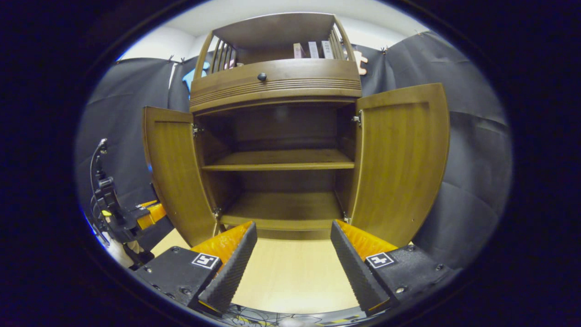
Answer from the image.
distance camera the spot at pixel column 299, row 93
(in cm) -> 35.8 cm.
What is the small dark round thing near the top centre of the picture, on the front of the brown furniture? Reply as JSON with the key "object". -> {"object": "drawer knob"}
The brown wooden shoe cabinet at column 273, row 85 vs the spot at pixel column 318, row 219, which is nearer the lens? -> The brown wooden shoe cabinet at column 273, row 85.
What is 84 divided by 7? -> 12
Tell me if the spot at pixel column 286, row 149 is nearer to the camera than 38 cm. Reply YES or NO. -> NO.
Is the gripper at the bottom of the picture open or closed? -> The gripper is open.
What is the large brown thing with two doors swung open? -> A wooden cabinet
